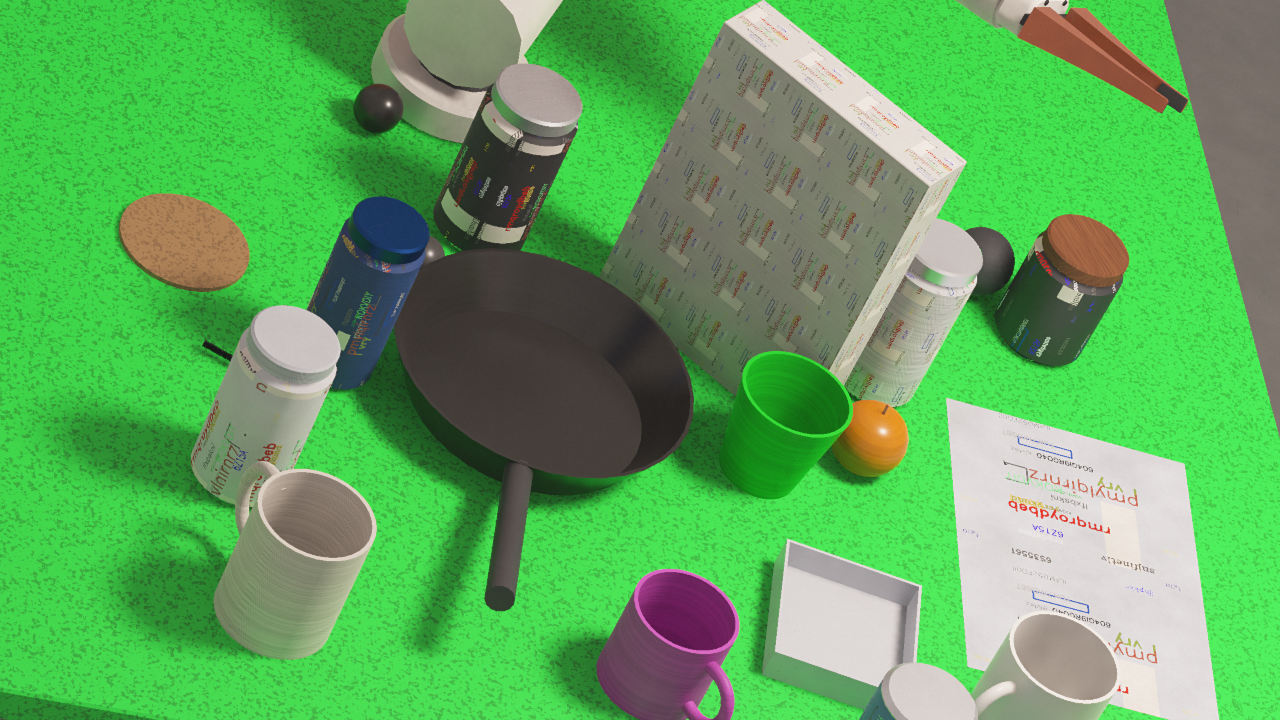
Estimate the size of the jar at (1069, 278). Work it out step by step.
Physical span ≈ 12.5 cm
Edges: (1024, 356), (1101, 223)
Span in pixels = √((1101 - 1024)² + (356 - 223)²) = 154 px
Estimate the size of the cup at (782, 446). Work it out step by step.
Physical span ≈ 11.2 cm
Edges: (767, 498), (808, 358)
Span in pixels = √((808 - 767)² + (498 - 358)²) = 146 px
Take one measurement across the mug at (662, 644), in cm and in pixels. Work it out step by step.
Physical span ≈ 9.0 cm
Edges: (607, 640), (729, 649)
Span in pixels = √((729 - 607)² + (649 - 640)²) = 122 px
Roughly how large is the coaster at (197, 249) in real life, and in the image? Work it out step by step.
Physical span ≈ 10.0 cm
Edges: (124, 213), (243, 272)
Span in pixels = √((243 - 124)² + (272 - 213)²) = 133 px
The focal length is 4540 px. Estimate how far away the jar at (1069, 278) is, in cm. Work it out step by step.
Distance = focal length · physical span / span in pixels = 4540 · 12.5 / 154 = 368.5 cm
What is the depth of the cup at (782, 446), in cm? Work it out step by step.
Distance = focal length · physical span / span in pixels = 4540 · 11.2 / 146 = 348.3 cm
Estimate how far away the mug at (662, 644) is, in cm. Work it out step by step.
Distance = focal length · physical span / span in pixels = 4540 · 9.0 / 122 = 334.9 cm
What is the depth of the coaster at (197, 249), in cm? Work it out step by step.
Distance = focal length · physical span / span in pixels = 4540 · 10.0 / 133 = 341.4 cm
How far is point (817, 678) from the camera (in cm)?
332.3
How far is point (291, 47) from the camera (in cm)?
364.9
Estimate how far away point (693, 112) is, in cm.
345.4
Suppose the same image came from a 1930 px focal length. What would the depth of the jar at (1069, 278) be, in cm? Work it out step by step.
Distance = focal length · physical span / span in pixels = 1930 · 12.5 / 154 = 156.7 cm
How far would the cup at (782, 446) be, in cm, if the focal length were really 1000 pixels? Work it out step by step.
Distance = focal length · physical span / span in pixels = 1000 · 11.2 / 146 = 76.7 cm
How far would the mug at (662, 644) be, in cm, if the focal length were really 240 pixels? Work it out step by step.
Distance = focal length · physical span / span in pixels = 240 · 9.0 / 122 = 17.7 cm
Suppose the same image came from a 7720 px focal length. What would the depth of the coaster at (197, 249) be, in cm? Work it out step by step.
Distance = focal length · physical span / span in pixels = 7720 · 10.0 / 133 = 580.5 cm
